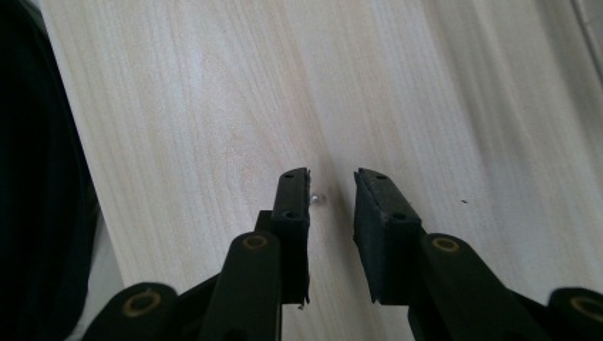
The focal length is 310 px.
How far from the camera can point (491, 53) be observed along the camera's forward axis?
0.390 ft

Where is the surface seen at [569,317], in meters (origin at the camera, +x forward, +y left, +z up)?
(0.051, -0.044, -0.024)

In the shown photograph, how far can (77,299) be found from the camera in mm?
231

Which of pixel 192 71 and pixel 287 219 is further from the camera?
pixel 192 71

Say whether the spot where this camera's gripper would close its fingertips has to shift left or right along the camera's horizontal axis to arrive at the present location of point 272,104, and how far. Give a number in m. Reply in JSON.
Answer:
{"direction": "left", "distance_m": 0.021}

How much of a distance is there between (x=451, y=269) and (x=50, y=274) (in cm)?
26.7

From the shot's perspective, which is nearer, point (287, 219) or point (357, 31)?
point (287, 219)

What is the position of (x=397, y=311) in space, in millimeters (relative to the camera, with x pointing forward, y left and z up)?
(126, -39, -58)

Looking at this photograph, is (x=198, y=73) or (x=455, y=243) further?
(x=198, y=73)

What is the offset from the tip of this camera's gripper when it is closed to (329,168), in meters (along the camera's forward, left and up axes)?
(0.015, -0.003, 0.007)

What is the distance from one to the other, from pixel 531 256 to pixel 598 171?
4.0 cm

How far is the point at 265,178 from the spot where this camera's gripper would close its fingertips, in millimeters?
30

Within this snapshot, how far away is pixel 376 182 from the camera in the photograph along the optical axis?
0.09 m

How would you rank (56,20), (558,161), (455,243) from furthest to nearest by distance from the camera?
(56,20)
(558,161)
(455,243)

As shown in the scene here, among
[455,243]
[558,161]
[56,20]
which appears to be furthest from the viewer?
[56,20]

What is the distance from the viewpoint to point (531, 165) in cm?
11.9

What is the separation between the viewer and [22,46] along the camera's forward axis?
0.21 metres

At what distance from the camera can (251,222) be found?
0.431 ft

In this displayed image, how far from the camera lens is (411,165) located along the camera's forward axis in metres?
0.12

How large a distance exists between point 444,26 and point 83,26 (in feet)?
0.51

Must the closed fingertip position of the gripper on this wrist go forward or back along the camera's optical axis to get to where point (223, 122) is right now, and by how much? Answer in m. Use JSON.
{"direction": "forward", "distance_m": 0.019}

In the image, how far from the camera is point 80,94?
0.453 feet

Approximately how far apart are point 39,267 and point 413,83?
0.869 feet

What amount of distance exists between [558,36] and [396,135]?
70 mm

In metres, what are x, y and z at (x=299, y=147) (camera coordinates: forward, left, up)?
(0.128, 0.001, 0.010)

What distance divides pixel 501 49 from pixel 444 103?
0.096 ft

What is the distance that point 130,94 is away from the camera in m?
0.14
